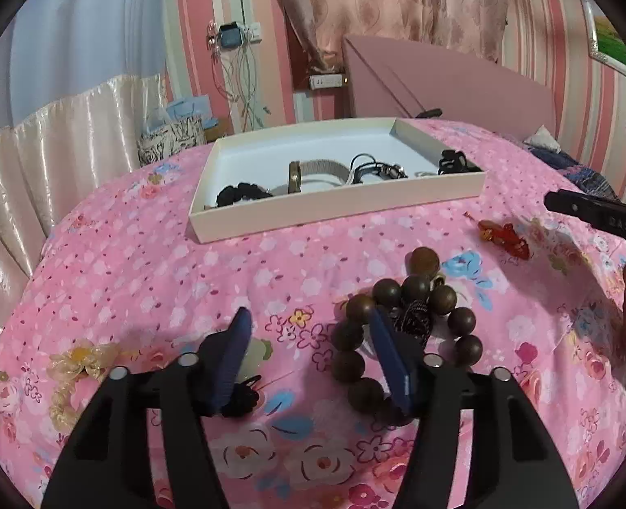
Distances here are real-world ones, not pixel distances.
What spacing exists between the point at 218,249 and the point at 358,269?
0.12 meters

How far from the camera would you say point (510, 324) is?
0.13m

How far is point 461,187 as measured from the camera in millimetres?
241

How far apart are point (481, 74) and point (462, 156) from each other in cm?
138.4

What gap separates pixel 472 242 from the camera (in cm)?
19.9

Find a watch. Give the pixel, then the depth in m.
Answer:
[307,170], 0.264 m

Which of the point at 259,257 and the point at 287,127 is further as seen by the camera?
the point at 287,127

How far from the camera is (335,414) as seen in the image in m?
0.11

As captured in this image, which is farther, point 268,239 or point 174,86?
point 174,86

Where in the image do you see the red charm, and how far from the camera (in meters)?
(504, 233), 0.192 meters

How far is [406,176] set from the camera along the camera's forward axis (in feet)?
0.89

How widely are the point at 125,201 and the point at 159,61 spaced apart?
91.7 cm

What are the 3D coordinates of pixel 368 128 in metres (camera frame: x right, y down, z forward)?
(0.101, -0.227, 0.406)

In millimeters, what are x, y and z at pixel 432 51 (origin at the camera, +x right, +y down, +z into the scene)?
(608, -1008, 839)

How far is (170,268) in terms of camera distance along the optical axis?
201 mm

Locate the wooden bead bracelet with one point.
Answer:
[407, 315]

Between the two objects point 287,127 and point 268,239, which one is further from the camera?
point 287,127

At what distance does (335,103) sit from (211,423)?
1230 mm

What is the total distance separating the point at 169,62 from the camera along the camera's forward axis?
698 mm

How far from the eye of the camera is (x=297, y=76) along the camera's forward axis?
0.90m
